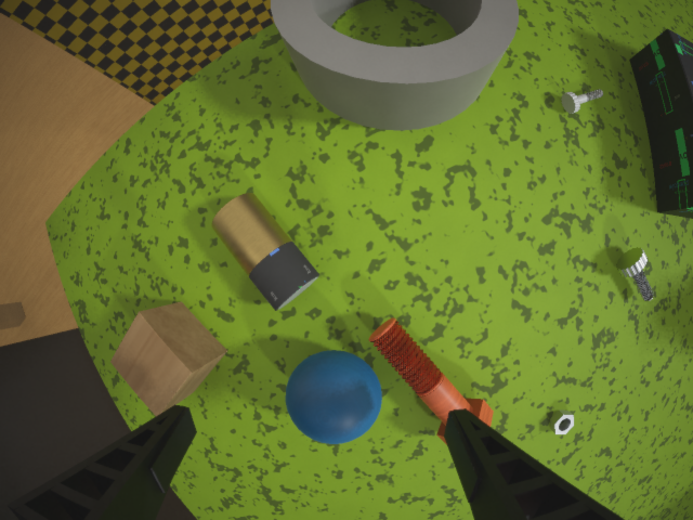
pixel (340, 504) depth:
16 centimeters
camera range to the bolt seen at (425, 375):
13 centimeters
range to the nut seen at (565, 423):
14 centimeters
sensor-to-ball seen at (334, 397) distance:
12 centimeters
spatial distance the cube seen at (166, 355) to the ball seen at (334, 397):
8 centimeters
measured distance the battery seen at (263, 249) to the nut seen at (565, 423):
19 centimeters
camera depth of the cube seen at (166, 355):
13 centimeters
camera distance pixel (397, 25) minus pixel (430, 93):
4 centimeters
